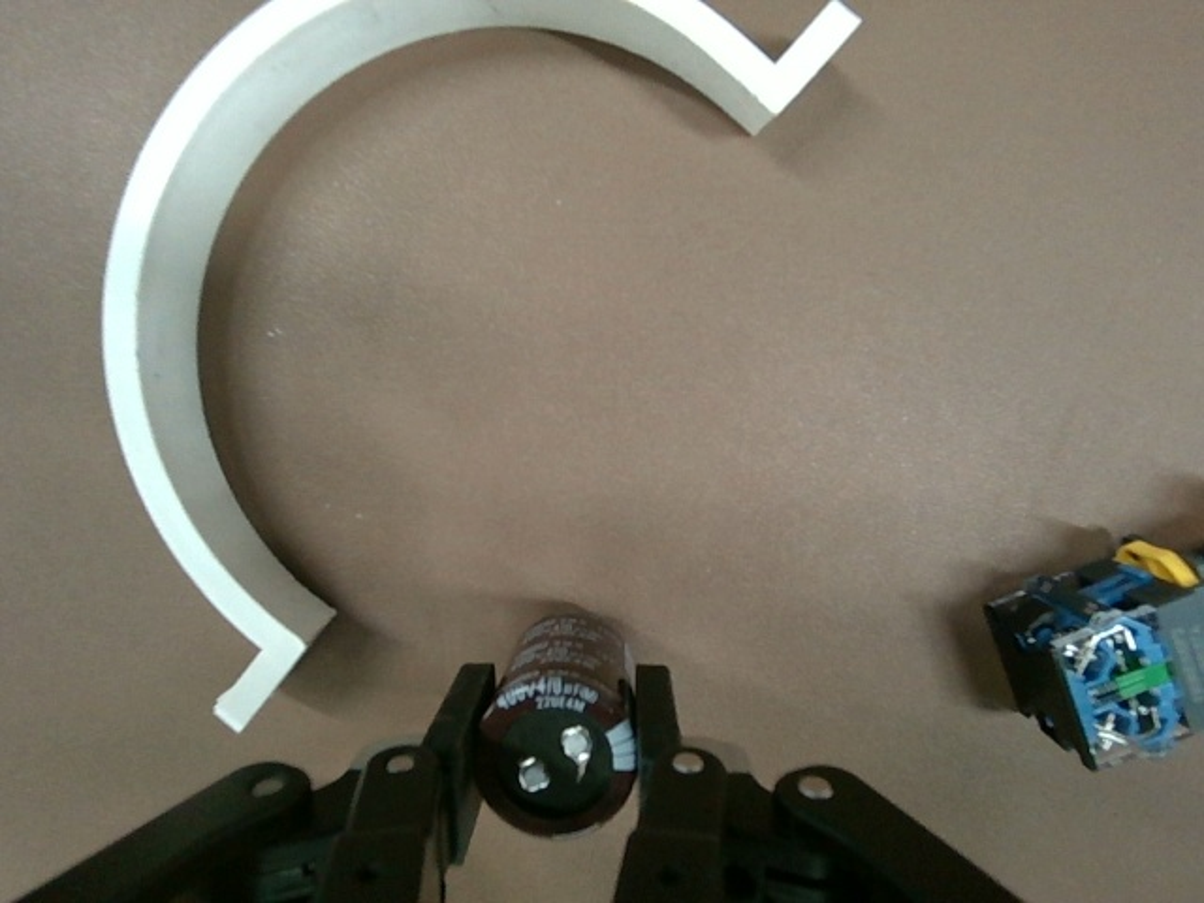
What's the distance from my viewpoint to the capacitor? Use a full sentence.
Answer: Seen from the camera, the capacitor lies at a depth of 0.130 meters.
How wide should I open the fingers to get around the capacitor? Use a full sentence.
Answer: The span of the capacitor from edge to edge is 0.027 meters.
